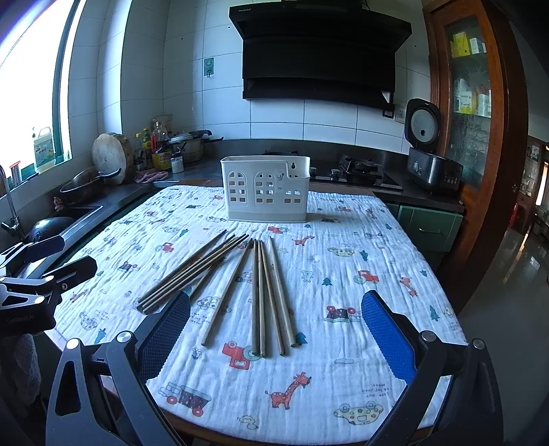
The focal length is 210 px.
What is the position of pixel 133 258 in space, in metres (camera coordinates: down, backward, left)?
(0.051, -0.355, 0.281)

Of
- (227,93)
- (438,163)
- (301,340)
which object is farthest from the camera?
(227,93)

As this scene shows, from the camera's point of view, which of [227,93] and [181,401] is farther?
[227,93]

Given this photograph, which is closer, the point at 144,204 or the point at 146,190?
the point at 144,204

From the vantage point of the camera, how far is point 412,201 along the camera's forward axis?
0.761 meters

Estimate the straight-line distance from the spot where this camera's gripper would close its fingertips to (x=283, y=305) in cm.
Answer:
15.1

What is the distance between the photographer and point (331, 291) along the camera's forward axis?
29.6cm

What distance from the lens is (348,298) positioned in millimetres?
283

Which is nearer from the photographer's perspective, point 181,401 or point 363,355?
point 181,401

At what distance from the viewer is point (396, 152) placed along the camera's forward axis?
1132 mm

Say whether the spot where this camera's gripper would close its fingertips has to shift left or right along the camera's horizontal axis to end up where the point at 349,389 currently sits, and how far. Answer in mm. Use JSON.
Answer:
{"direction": "right", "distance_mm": 78}

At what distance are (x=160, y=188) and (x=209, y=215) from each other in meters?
0.576

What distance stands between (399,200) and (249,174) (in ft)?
2.206

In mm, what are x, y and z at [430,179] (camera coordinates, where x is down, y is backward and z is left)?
(-262, -791, -755)

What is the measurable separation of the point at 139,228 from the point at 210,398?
444 millimetres

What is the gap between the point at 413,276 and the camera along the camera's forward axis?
1.030ft

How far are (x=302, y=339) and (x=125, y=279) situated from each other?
12.27 inches

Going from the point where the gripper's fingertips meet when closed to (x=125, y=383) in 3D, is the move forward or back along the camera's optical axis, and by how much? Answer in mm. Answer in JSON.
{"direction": "back", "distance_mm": 89}

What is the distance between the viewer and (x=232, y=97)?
1115 mm

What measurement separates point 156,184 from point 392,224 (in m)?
0.987

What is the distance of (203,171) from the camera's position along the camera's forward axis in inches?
38.76

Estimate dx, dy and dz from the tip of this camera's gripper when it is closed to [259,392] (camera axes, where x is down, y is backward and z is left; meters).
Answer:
(0.124, -0.040, 0.016)

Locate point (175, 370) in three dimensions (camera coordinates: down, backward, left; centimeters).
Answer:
(15.3, -18.1, 11.0)

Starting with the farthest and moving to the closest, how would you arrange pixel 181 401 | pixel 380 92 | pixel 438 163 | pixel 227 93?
pixel 227 93 → pixel 380 92 → pixel 438 163 → pixel 181 401

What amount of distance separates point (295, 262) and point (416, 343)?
11.74 inches

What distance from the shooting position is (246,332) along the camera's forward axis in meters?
0.237

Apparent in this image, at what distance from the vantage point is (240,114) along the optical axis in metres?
1.169
